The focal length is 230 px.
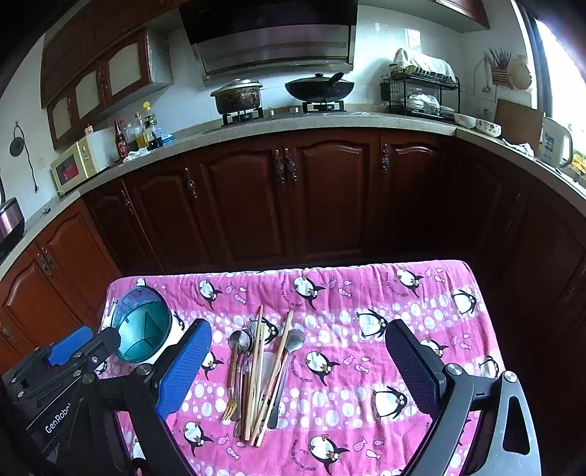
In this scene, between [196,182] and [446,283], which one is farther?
[196,182]

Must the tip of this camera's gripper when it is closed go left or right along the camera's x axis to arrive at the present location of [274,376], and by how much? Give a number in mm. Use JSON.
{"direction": "left", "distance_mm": 32}

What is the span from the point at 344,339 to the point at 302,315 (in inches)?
3.37

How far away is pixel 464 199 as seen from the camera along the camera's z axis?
30.42 inches

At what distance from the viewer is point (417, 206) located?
3.211 feet

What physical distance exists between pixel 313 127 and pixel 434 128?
21.01 inches

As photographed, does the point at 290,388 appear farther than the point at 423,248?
No

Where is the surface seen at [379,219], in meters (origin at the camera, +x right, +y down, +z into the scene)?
(0.408, -0.198, 1.030)

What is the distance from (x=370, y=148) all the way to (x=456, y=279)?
0.671 metres

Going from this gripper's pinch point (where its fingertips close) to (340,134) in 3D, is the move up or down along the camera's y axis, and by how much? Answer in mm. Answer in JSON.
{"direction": "up", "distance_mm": 533}

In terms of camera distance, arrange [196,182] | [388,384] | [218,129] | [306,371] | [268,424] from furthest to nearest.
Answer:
[196,182] > [218,129] > [306,371] > [388,384] > [268,424]

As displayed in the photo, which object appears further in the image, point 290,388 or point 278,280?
point 278,280

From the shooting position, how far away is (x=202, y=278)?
1.420 feet

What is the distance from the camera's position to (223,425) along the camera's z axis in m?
0.257

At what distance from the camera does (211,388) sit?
30.6 centimetres

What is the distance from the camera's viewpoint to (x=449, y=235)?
95.0 cm

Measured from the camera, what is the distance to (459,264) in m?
0.382

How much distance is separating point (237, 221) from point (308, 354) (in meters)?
0.812

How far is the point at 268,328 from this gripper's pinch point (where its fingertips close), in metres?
0.276

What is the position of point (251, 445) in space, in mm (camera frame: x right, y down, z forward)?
(-60, 250, 225)

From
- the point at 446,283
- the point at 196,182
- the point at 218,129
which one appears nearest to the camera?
the point at 446,283

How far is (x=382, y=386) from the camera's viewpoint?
0.281 metres

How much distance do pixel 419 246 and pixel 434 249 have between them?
117 mm

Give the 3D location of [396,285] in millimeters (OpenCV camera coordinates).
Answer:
(185, 46, 382)

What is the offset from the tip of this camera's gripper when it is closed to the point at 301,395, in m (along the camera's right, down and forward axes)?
(0.008, 0.164, 0.161)

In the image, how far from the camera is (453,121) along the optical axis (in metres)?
0.913

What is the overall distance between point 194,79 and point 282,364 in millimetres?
1568
